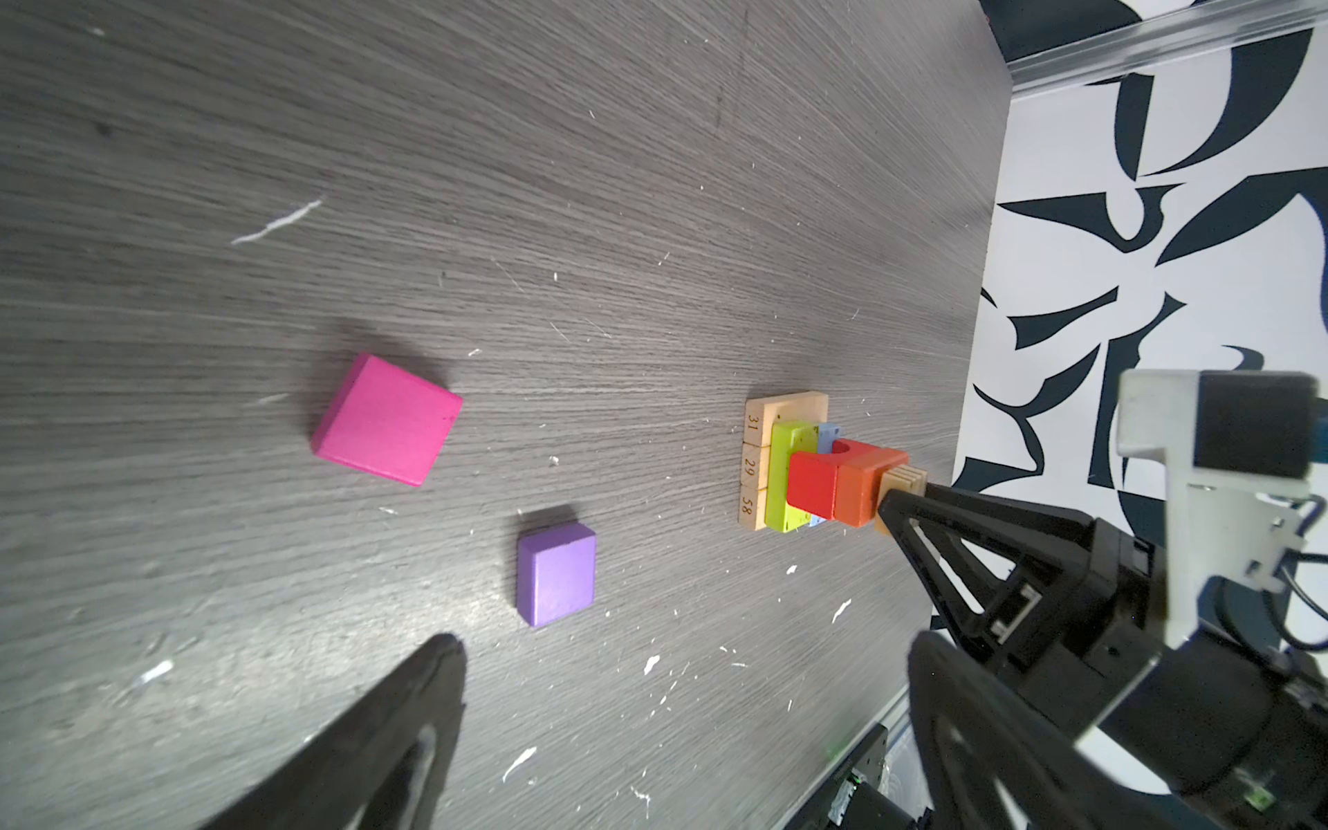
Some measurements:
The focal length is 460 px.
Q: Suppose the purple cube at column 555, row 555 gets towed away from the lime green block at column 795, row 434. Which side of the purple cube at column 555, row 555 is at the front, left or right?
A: left
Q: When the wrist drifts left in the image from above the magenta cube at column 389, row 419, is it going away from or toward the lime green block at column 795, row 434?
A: away from
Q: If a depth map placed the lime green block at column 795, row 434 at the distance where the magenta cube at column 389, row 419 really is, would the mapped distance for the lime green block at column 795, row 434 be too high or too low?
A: too low
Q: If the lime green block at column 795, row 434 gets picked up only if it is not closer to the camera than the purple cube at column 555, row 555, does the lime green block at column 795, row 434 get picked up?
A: yes
